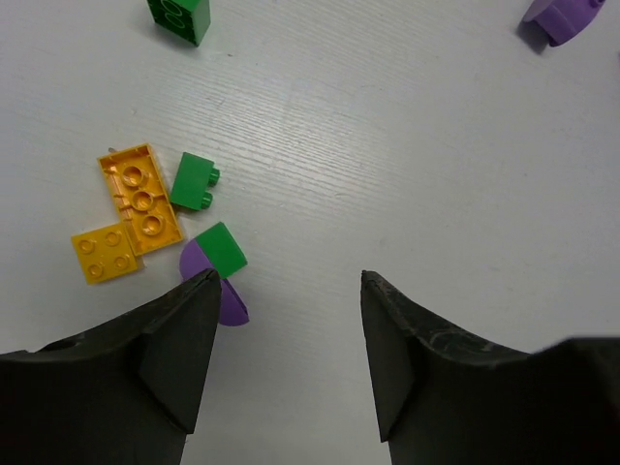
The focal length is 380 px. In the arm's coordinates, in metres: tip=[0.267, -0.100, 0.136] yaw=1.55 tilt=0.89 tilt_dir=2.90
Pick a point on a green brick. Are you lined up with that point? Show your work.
Green brick: pixel (218, 244)
Spot straight below the gripper: (251, 254)
Error right in the image ≈ -0.024 m
Error up in the image ≈ 0.009 m
Image right, in the arm's axes = (cos(yaw), sin(yaw)) = (cos(1.55), sin(1.55)) = (0.021, 1.000)
Image up, in the arm's axes = (-sin(yaw), cos(yaw)) = (-1.000, 0.021)
Move = error right × image right + error up × image up = -0.024 × (0.021, 1.000) + 0.009 × (-1.000, 0.021) = (-0.010, -0.024) m
Goal = tip + move = (0.267, -0.100) + (-0.010, -0.024) = (0.257, -0.124) m
Distance to move = √((-0.010)² + (-0.024)²) = 0.026 m
Lined up (within 0.02 m)? 0.026 ≥ 0.02, so no
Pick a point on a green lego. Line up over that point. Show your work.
Green lego: pixel (186, 18)
Spot straight below the gripper: (251, 254)
Error right in the image ≈ -0.042 m
Error up in the image ≈ 0.145 m
Image right, in the arm's axes = (cos(yaw), sin(yaw)) = (cos(1.55), sin(1.55)) = (0.021, 1.000)
Image up, in the arm's axes = (-sin(yaw), cos(yaw)) = (-1.000, 0.021)
Move = error right × image right + error up × image up = -0.042 × (0.021, 1.000) + 0.145 × (-1.000, 0.021) = (-0.146, -0.039) m
Goal = tip + move = (0.267, -0.100) + (-0.146, -0.039) = (0.121, -0.139) m
Distance to move = √((-0.146)² + (-0.039)²) = 0.151 m
Lined up before the move (within 0.02 m)? 0.151 ≥ 0.02, so no
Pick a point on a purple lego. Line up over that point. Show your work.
Purple lego: pixel (563, 18)
Spot straight below the gripper: (251, 254)
Error right in the image ≈ 0.223 m
Error up in the image ≈ 0.172 m
Image right, in the arm's axes = (cos(yaw), sin(yaw)) = (cos(1.55), sin(1.55)) = (0.021, 1.000)
Image up, in the arm's axes = (-sin(yaw), cos(yaw)) = (-1.000, 0.021)
Move = error right × image right + error up × image up = 0.223 × (0.021, 1.000) + 0.172 × (-1.000, 0.021) = (-0.167, 0.227) m
Goal = tip + move = (0.267, -0.100) + (-0.167, 0.227) = (0.100, 0.127) m
Distance to move = √((-0.167)² + 0.227²) = 0.282 m
Lined up before the move (within 0.02 m)? 0.282 ≥ 0.02, so no
